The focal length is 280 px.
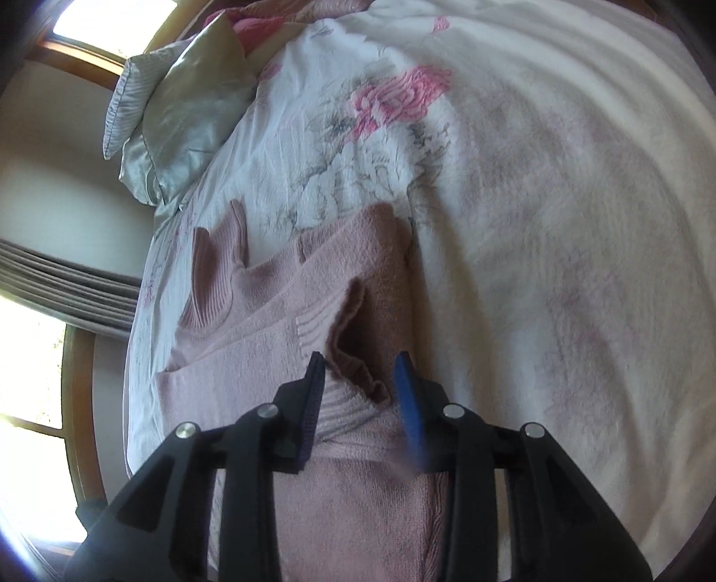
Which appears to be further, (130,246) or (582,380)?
(130,246)

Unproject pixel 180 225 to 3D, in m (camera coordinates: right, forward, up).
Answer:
(-0.460, 0.580, 0.171)

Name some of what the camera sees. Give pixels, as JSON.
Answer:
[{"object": "cuff", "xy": [354, 354]}]

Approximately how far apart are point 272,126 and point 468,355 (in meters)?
0.456

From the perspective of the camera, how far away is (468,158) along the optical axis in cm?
15.5

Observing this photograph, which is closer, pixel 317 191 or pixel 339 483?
pixel 339 483

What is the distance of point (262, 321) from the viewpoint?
238mm

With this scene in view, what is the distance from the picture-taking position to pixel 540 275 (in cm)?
12.2

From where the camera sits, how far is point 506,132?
0.143m

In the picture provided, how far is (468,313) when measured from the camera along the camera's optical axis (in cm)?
14.0

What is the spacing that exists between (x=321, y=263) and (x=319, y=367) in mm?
93

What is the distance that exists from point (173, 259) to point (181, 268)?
0.118 m

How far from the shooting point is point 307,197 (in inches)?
9.90

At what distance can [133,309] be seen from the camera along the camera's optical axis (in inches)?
44.52

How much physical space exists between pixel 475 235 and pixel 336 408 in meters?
0.129

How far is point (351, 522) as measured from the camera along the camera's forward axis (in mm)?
144

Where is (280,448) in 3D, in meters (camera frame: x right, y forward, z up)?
(-0.024, 0.070, -0.046)

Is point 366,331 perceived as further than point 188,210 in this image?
No
